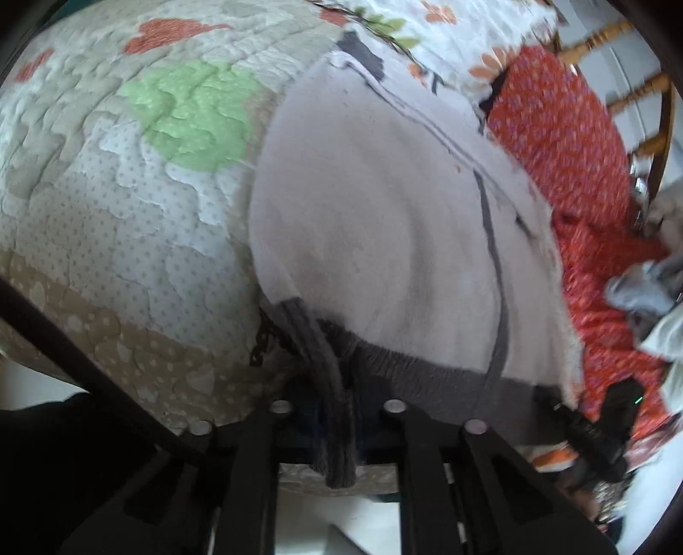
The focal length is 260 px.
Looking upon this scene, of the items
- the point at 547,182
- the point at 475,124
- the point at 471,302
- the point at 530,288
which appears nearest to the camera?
the point at 471,302

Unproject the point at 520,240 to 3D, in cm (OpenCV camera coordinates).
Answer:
(26.0, -6.6, 30.4)

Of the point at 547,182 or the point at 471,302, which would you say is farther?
the point at 547,182

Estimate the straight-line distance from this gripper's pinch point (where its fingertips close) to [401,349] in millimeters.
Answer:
34

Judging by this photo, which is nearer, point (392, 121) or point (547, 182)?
point (392, 121)

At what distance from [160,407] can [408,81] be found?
0.406 meters

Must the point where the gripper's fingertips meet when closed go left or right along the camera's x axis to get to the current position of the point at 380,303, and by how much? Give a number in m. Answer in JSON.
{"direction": "right", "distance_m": 0.022}

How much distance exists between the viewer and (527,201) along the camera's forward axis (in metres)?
0.346

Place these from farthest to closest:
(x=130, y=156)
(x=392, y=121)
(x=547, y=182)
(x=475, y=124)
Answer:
(x=547, y=182)
(x=475, y=124)
(x=392, y=121)
(x=130, y=156)

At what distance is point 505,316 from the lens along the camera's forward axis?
193 mm

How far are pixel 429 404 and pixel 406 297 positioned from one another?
67 mm

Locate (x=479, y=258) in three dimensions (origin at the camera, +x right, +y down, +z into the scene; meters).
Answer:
(0.118, -0.023, 0.197)

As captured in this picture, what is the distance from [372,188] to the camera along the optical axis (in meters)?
0.145

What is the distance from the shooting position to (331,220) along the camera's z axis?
0.121m

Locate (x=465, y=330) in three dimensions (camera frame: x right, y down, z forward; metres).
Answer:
(0.086, 0.030, 0.161)

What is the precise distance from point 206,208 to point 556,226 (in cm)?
93.2

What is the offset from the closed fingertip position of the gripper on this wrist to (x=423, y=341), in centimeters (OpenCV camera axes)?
(4.9, -0.3, 1.1)

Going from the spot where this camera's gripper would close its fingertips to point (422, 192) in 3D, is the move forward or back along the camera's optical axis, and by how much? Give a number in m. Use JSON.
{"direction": "forward", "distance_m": 0.047}

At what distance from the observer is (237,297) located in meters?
0.104

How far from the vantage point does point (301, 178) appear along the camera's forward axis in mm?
118

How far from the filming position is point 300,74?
16.2 centimetres

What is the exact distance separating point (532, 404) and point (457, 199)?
24.5 cm

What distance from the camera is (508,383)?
18.8 centimetres

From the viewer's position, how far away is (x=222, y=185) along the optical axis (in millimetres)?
102

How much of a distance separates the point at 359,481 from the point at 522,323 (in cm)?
21.5

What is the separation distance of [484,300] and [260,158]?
0.594 ft

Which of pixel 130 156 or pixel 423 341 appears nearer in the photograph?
pixel 130 156
